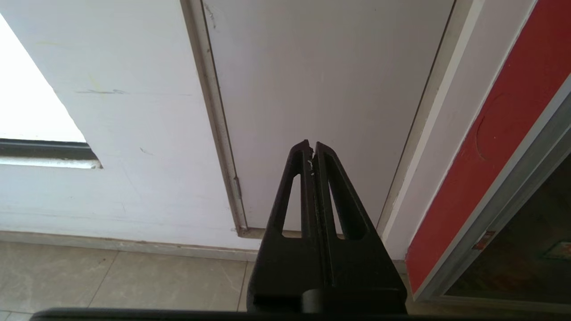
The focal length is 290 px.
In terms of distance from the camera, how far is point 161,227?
1155mm

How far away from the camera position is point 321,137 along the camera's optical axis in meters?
0.809

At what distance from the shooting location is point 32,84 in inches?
32.45

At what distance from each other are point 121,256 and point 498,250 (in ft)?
4.555

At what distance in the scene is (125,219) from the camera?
1.141 meters

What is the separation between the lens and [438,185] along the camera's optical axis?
2.764 ft

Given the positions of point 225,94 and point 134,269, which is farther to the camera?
point 134,269

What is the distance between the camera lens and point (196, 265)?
123.2cm

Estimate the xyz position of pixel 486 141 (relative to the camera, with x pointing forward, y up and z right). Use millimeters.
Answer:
(639, 48, 442)

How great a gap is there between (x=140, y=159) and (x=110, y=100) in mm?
206

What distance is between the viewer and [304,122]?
0.788m

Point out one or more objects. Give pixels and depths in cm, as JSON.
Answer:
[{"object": "tiled floor", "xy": [125, 276], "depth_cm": 120.9}]

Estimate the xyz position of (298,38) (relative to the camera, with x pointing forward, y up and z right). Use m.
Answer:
(0.639, 0.273, 0.028)

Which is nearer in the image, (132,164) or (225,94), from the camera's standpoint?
(225,94)

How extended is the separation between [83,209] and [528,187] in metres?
1.392

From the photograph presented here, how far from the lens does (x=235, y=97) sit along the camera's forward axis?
0.756 metres

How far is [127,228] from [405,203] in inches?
41.99
